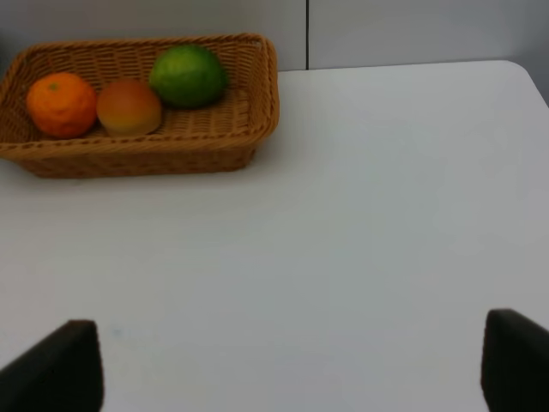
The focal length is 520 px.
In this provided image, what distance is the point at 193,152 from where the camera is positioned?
19.07 inches

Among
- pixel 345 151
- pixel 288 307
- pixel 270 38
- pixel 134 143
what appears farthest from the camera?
pixel 270 38

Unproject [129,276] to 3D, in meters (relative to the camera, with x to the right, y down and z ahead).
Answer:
(-0.128, 0.059, 0.460)

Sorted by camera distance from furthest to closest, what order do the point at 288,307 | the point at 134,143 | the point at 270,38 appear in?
1. the point at 270,38
2. the point at 134,143
3. the point at 288,307

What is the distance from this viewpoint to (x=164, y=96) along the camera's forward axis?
22.61 inches

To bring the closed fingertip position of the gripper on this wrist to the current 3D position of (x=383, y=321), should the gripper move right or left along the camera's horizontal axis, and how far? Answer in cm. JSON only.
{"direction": "right", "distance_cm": 8.3}

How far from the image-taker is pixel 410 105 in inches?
23.63

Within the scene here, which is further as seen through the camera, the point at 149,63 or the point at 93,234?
the point at 149,63

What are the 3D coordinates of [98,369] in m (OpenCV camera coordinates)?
(-0.040, 0.036, 0.119)

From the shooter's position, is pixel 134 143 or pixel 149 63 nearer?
pixel 134 143

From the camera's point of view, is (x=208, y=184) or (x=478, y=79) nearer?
(x=208, y=184)

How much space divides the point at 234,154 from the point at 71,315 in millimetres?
206

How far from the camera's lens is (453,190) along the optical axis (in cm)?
50.5

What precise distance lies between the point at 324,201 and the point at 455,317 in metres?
0.162

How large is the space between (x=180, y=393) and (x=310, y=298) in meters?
0.126

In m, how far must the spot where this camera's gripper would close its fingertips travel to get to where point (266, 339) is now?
0.299

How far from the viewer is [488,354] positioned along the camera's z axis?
116mm

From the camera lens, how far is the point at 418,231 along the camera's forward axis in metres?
0.474

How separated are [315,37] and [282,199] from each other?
0.749ft

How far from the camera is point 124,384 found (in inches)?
15.45

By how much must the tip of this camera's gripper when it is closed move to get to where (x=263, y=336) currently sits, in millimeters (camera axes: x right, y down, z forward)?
(-12, 70, 292)

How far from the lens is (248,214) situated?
0.502m

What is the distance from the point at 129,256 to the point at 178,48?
0.780 feet

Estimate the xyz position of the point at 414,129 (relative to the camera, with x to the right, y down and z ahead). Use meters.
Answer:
(0.156, -0.089, 0.571)

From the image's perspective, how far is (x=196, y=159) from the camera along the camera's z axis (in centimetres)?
51.0

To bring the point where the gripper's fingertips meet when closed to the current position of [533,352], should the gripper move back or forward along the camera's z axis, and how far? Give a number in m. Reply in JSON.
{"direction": "back", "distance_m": 0.023}

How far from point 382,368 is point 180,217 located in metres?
0.235
